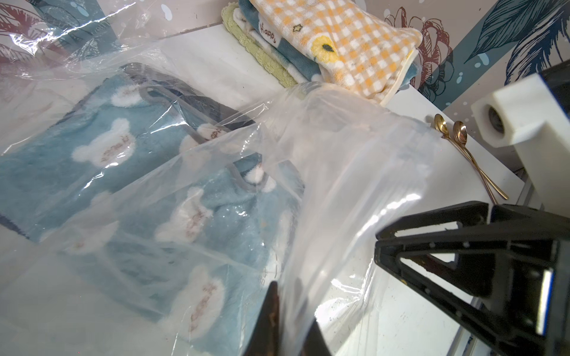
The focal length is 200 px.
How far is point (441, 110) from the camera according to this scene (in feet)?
1.83

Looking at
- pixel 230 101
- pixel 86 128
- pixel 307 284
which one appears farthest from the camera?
pixel 230 101

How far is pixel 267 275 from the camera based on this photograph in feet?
0.68

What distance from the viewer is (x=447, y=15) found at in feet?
1.50

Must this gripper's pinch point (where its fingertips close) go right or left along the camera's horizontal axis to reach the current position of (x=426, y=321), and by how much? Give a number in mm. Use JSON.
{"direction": "right", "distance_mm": 199}

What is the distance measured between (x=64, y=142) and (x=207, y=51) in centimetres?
29.9

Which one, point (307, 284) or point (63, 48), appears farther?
point (63, 48)

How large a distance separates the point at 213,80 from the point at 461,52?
57.2cm

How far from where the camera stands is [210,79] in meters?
0.38

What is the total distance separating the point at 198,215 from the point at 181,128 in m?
0.11

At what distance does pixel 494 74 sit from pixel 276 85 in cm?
49.2

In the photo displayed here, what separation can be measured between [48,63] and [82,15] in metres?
0.10

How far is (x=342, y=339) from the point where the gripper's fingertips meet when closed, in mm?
221

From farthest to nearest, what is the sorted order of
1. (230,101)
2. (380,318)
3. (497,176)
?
(497,176)
(230,101)
(380,318)

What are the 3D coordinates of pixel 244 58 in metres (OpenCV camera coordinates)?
(-0.084, -0.232, 0.427)

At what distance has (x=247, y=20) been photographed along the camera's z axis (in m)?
0.41

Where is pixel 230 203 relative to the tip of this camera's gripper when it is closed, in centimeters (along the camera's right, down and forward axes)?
(-5.6, -2.2, 11.4)

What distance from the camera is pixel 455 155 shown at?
1.421 feet

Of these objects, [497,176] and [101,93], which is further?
[497,176]

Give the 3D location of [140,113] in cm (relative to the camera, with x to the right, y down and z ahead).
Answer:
(-17.1, -6.8, 23.8)

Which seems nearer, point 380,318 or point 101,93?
point 101,93

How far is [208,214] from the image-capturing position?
0.20 metres

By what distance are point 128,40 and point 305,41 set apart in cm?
35.0

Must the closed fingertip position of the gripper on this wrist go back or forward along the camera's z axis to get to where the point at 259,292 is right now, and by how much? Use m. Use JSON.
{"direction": "forward", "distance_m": 0.108}

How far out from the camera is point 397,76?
1.106 ft

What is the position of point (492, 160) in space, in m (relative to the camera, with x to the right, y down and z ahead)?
(0.473, -0.029, 0.451)

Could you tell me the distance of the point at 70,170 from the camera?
0.21m
